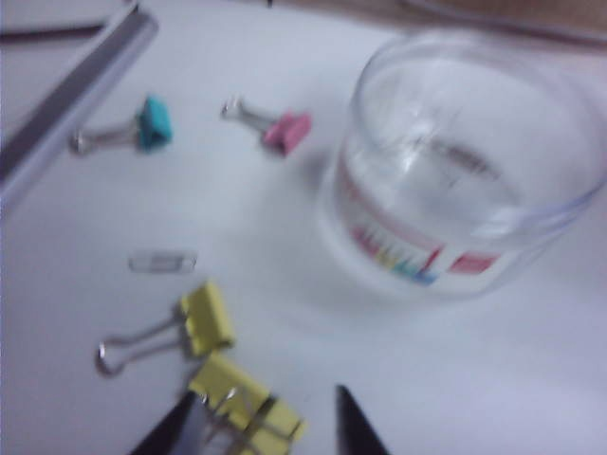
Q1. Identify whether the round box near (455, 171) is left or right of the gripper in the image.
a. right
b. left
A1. a

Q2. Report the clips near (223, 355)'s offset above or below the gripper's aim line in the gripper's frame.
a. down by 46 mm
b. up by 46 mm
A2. a

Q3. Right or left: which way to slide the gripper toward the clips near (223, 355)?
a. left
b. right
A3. a

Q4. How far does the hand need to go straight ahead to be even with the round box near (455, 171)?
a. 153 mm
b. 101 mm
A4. a

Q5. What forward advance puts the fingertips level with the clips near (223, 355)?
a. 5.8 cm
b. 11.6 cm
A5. a

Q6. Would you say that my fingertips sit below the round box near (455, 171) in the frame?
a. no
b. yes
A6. b

